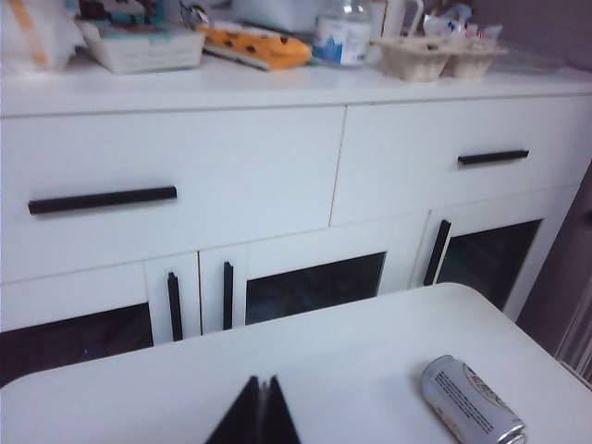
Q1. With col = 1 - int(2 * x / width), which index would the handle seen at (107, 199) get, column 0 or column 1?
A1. column 1

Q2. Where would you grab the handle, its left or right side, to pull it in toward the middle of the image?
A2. right

